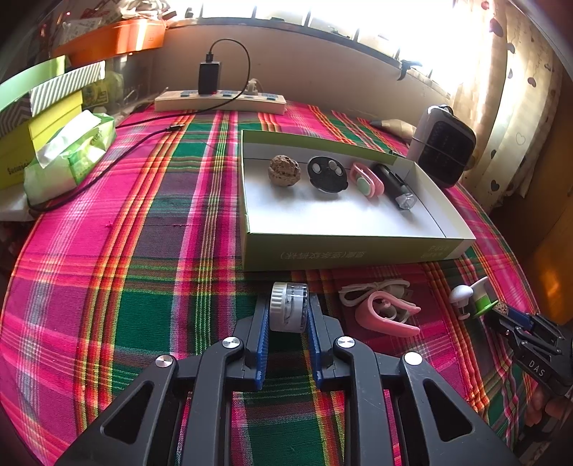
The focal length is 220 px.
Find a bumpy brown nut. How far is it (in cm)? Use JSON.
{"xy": [283, 170], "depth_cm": 18.8}
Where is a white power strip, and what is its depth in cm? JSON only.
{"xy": [172, 99], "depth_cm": 30.3}
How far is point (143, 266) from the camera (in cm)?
12.6
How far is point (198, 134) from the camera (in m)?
0.26
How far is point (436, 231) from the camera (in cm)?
22.6
